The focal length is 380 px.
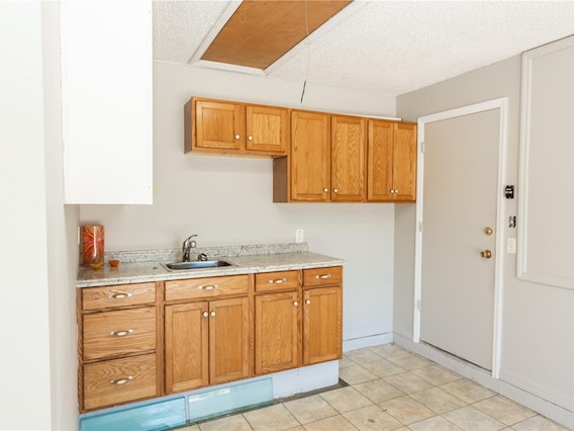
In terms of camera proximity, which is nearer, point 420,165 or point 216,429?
point 216,429

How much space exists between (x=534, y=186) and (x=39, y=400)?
2.98 meters

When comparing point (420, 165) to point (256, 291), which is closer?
point (256, 291)

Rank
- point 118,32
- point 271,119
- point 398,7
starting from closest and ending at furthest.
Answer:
1. point 118,32
2. point 398,7
3. point 271,119

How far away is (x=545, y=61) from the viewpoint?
8.47 feet

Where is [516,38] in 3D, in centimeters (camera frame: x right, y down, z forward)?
(150, -115, 248)

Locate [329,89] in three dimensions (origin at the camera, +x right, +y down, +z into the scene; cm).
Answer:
(41, -120, 362)

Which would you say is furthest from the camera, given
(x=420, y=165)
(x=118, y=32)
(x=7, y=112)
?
(x=420, y=165)

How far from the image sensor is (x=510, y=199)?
2.82 metres

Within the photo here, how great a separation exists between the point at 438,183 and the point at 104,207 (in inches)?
110

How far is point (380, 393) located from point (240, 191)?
6.40 ft

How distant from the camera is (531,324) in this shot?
2.70m

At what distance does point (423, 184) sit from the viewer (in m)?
3.58

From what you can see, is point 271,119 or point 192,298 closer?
point 192,298

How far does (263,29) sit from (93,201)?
5.15 ft

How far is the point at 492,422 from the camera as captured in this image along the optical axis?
98.7 inches

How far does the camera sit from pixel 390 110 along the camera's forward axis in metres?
3.90

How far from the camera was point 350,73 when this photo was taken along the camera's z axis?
10.5ft

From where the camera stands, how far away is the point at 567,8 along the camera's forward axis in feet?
6.84

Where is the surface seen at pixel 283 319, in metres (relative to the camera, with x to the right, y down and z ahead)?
(-0.03, 0.77, 2.82)

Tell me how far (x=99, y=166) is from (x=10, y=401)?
0.98 meters

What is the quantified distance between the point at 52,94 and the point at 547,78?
2.92 m

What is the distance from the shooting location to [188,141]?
2.92 meters
